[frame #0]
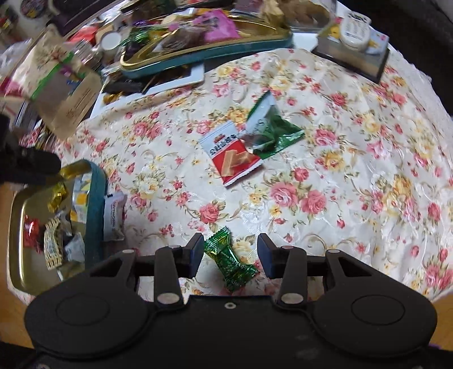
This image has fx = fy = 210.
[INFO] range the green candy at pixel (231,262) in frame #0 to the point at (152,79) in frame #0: 30.0 cm
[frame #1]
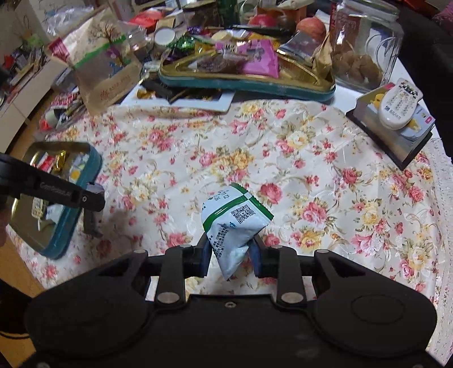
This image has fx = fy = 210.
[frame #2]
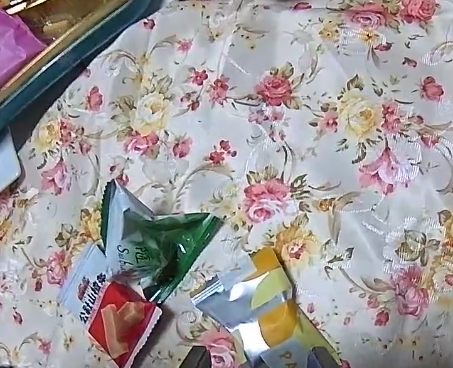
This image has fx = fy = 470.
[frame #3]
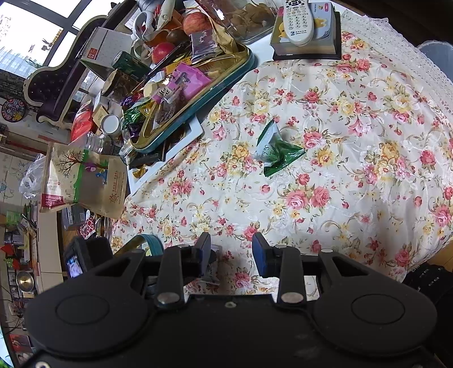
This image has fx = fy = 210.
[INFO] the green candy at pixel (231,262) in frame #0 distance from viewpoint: 18.5 cm
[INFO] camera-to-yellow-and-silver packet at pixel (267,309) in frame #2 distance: 23.1 cm
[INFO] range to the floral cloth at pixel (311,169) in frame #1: 25.1 cm
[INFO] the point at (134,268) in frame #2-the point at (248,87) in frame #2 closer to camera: the point at (134,268) in frame #2
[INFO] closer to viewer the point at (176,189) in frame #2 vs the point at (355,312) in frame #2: the point at (355,312) in frame #2
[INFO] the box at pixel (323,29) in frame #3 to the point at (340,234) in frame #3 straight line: 31.7 cm
